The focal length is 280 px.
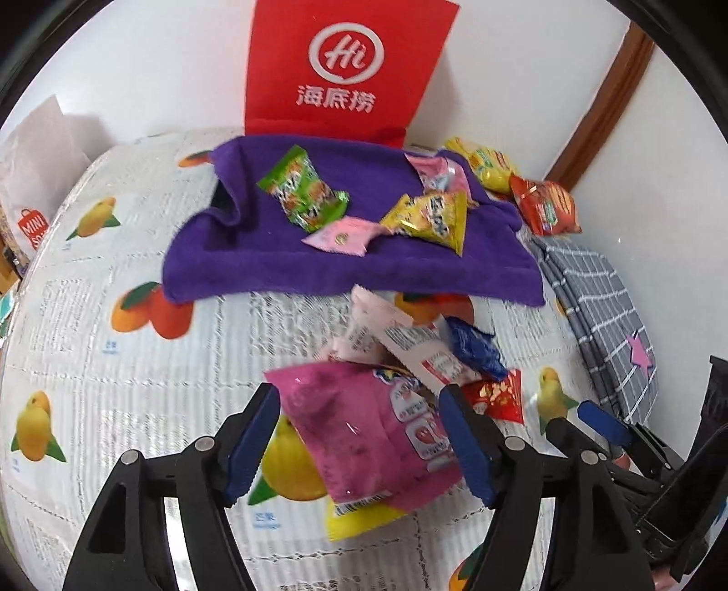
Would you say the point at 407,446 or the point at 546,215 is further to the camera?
the point at 546,215

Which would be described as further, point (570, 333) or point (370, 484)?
point (570, 333)

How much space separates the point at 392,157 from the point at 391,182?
0.036m

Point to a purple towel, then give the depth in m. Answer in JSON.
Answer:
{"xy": [273, 264], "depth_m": 0.190}

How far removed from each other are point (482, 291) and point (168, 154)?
45.0cm

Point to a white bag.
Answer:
(37, 150)

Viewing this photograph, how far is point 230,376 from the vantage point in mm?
174

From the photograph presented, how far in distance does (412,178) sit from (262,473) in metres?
0.370

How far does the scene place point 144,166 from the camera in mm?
259

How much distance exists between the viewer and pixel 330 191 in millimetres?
242

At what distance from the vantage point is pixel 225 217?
8.07 inches

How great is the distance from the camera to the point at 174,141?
11.83 inches

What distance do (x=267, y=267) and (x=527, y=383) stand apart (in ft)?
0.827

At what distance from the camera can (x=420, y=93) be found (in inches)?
10.68

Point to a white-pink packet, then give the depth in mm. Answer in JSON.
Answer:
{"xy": [395, 337], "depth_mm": 185}

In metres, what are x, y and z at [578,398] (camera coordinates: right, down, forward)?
(0.252, 0.095, 0.238)

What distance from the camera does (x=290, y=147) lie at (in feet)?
0.950

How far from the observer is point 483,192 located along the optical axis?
1.083 ft

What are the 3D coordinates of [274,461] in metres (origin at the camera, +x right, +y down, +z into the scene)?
(-0.053, 0.091, 0.152)

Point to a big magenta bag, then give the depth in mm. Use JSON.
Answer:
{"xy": [364, 432], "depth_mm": 132}

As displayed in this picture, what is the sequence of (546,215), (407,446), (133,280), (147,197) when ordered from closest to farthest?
1. (407,446)
2. (133,280)
3. (147,197)
4. (546,215)
